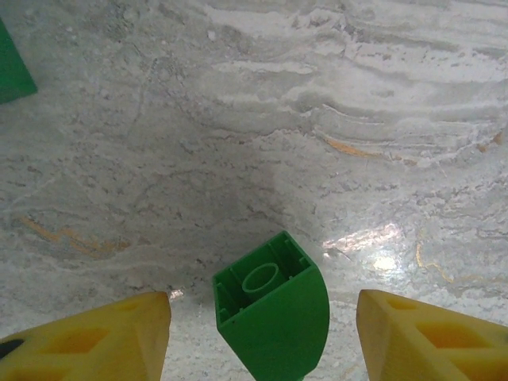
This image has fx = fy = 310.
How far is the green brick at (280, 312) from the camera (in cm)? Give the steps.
Real size ≈ 3.0 cm
Edge pixels: (229, 345), (325, 284)
Size in the image = √((325 - 229)² + (345 - 284)²) = 114 px
Depth = focal length · real size / size in the image = 310 · 3.0 / 114 = 8.2 cm
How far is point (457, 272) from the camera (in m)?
0.131
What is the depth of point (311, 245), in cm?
11.6
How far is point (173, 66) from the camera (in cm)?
9.7
